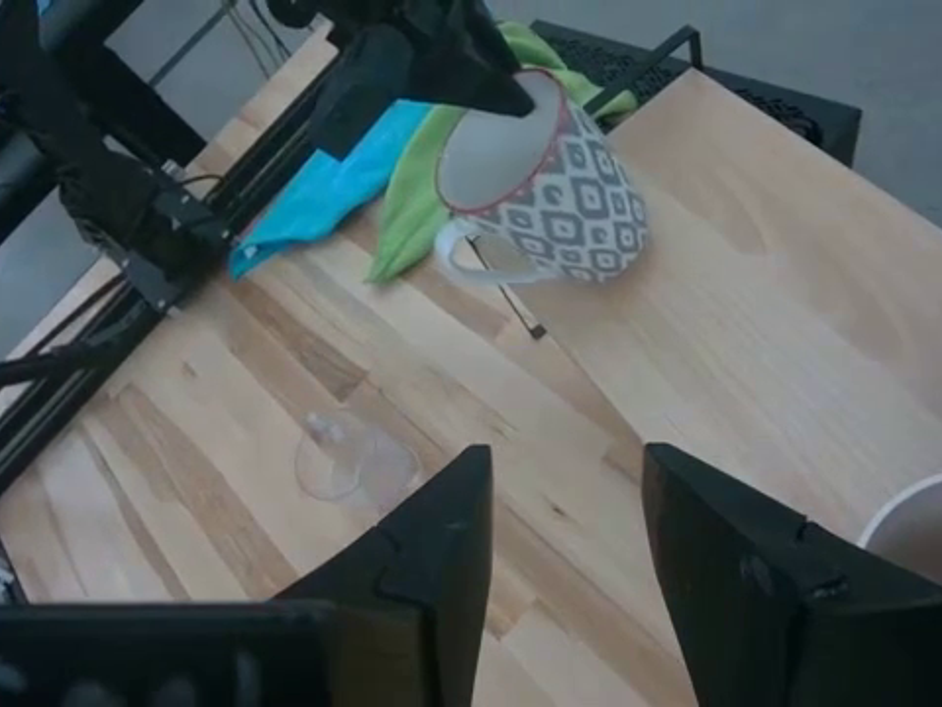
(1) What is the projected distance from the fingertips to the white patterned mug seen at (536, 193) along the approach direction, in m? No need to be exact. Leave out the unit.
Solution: 0.23
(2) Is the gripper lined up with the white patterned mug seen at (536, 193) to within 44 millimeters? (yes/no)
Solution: yes
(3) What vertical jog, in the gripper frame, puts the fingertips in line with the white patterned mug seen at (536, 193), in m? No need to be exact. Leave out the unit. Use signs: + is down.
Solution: -0.02
